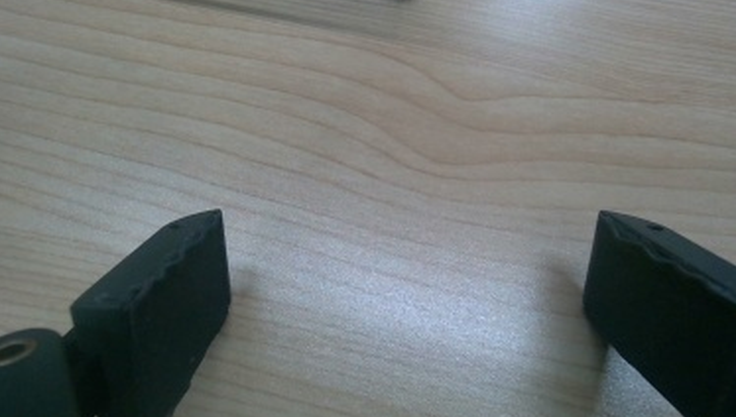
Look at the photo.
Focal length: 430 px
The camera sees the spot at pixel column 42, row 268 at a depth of 104 mm.
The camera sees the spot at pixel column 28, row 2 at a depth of 151 mm.
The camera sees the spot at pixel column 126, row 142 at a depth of 122 mm.
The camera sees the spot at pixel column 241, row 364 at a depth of 94 mm.
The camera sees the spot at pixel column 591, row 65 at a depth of 136 mm.
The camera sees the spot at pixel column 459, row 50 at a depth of 139 mm.
